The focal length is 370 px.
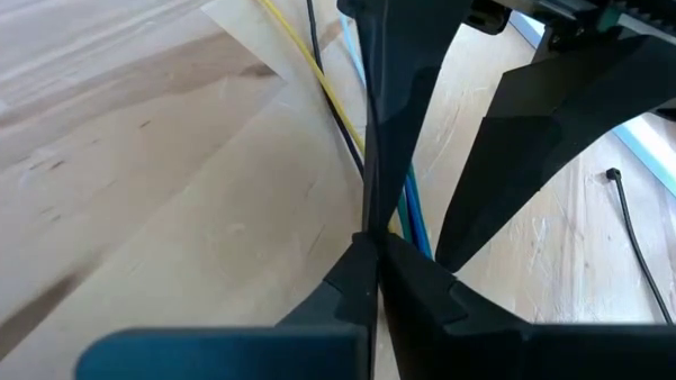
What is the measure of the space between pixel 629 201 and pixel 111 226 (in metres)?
0.311

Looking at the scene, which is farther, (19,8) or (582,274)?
(582,274)

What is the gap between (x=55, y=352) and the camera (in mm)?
78

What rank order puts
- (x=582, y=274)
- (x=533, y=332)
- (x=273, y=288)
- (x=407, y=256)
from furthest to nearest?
(x=582, y=274) > (x=273, y=288) > (x=407, y=256) > (x=533, y=332)

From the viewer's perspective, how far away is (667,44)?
85mm

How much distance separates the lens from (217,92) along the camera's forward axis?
12.6 centimetres

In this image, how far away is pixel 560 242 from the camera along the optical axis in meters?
0.190

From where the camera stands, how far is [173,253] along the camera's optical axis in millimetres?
98

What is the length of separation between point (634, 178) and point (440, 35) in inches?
11.22

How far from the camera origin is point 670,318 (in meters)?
0.211

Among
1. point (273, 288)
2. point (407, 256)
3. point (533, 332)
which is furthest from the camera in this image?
point (273, 288)

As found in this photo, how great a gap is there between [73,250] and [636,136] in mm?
379

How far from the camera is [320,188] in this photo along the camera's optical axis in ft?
0.429

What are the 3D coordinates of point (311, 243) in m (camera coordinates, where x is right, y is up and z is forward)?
(-0.009, -0.017, 0.120)

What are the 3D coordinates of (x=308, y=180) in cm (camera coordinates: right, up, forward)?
(-1.0, 0.3, 13.0)

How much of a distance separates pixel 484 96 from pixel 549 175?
5.25 inches

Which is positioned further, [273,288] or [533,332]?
[273,288]

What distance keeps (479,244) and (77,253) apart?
4.10 inches

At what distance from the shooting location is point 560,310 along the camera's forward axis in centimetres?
16.6

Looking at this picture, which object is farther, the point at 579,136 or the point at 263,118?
the point at 263,118

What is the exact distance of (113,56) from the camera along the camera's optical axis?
0.369ft

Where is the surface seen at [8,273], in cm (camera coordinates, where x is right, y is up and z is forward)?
(-7.2, -1.8, 8.0)
